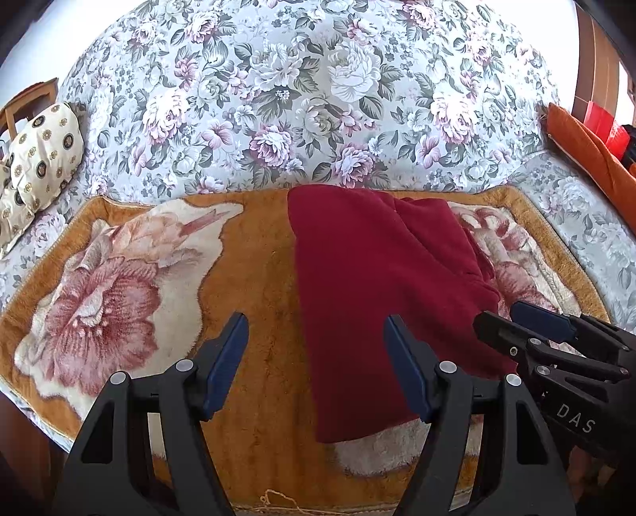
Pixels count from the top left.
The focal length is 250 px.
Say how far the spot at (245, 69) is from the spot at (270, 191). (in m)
0.262

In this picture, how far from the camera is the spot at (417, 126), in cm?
39.5

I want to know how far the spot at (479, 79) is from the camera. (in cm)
33.9

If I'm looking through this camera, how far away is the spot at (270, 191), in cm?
43.9

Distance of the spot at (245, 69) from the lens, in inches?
14.0

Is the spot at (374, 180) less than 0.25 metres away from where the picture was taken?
no

